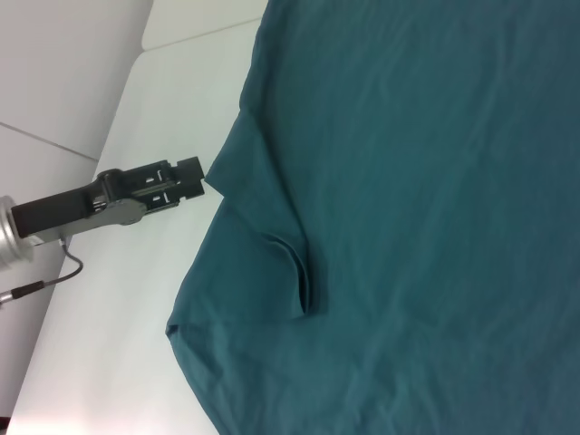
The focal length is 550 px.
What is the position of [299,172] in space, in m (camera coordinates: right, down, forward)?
(0.003, -0.039, 0.456)

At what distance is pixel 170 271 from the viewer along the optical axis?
56.4 cm

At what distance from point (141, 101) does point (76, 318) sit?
293 millimetres

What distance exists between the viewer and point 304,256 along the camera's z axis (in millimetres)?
424

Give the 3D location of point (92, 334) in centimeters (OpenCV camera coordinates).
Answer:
(-23.8, 13.5, 65.1)

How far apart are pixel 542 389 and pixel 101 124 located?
0.696 m

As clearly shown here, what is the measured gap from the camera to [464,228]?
333 mm

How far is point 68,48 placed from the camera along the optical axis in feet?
2.498

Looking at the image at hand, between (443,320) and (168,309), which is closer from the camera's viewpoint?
(443,320)

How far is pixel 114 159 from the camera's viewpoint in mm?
743

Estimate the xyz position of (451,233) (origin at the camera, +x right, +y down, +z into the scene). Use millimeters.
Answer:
(96, 8, 338)

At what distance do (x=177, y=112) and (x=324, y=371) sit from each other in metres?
0.391

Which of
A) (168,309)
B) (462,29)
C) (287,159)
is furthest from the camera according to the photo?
(168,309)

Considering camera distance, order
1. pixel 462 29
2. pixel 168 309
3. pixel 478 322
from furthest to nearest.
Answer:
pixel 168 309
pixel 462 29
pixel 478 322

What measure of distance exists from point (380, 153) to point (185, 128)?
29.9 cm

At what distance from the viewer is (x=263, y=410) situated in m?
0.410

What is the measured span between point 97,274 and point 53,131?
0.220 m

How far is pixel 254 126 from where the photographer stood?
509 mm

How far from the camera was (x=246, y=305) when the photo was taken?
0.453m

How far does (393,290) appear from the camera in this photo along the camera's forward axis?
1.172 ft

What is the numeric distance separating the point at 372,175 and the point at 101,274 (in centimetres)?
41.8

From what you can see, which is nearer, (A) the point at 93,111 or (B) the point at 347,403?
(B) the point at 347,403

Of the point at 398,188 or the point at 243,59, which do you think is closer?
the point at 398,188
